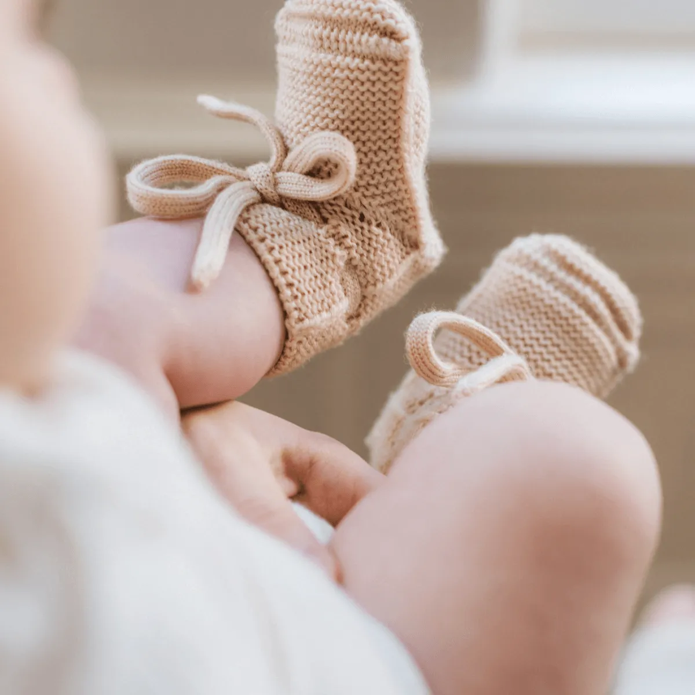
distance from camera to the knitted bow located at [237, 183]?
a. 50 mm
b. 97 mm
c. 360 mm
d. 187 mm

c

Need depth of the surface at [280, 290] from the camera.
a. 346 mm
b. 95 mm
c. 50 mm
d. 181 mm

a

Is the surface at [282, 306] more remote from the camera than the surface at [486, 307]?
a. Yes
b. No

b

